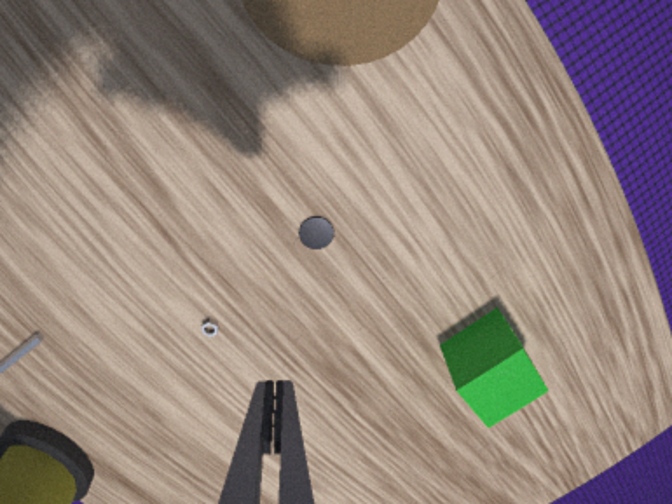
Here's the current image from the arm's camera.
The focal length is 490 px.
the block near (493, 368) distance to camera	26.1 centimeters
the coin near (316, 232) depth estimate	26.6 centimeters
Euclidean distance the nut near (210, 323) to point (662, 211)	126.7 centimeters
